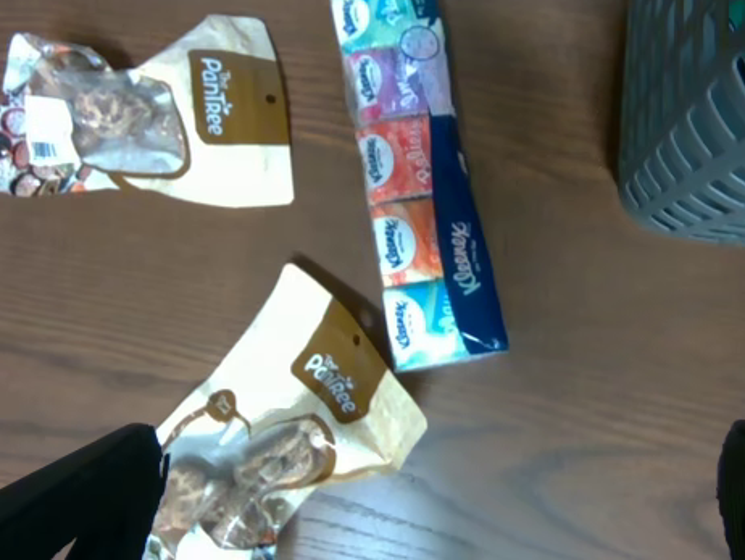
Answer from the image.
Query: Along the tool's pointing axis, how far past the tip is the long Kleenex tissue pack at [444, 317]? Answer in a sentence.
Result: The forward distance from the fingertips along the gripper's axis to the long Kleenex tissue pack at [444, 317] is 0.207 meters.
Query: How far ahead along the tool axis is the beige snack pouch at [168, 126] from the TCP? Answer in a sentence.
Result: Along the gripper's pointing direction, the beige snack pouch at [168, 126] lies ahead of the fingertips by 0.316 meters.
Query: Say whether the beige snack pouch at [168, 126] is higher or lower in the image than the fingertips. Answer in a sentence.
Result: In the image, the beige snack pouch at [168, 126] appears higher than the fingertips.
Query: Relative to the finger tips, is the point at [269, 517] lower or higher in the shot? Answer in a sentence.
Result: The point at [269, 517] is lower in the shot.
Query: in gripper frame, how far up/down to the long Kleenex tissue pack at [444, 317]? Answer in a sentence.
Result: The up/down offset of the long Kleenex tissue pack at [444, 317] from the tool axis, in gripper coordinates, is 0.096 meters down.
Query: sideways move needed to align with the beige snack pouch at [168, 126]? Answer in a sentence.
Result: The horizontal offset in the image from the tool tip to the beige snack pouch at [168, 126] is 0.176 meters left.
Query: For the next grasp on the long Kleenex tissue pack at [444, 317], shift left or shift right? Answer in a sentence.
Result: Relative to the end effector, the long Kleenex tissue pack at [444, 317] falls on the right.
